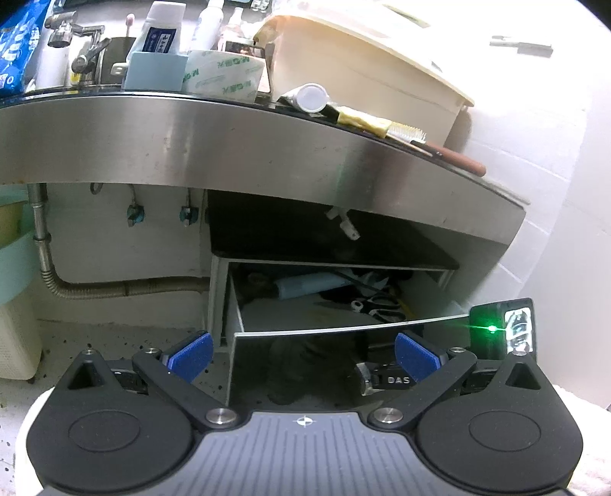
[request] Could you figure out which of the spot at (178, 126) and the spot at (387, 97) is farther away?
[reply] The spot at (387, 97)
[request] which one is more distant the spot at (321, 57) or the spot at (109, 174)
[reply] The spot at (321, 57)
[request] I'd like the distance from the camera to the spot at (287, 58). (Unit: millimeters)
[reply] 337mm
[request] How far does the camera sit from the spot at (114, 181), in millimeters?
[reply] 173mm
[request] How far does the camera sit from the spot at (217, 52), in millimeters?
[reply] 184mm
[request] The spot at (178, 126) is how far from the spot at (109, 174), in millimeters?
[reply] 66mm
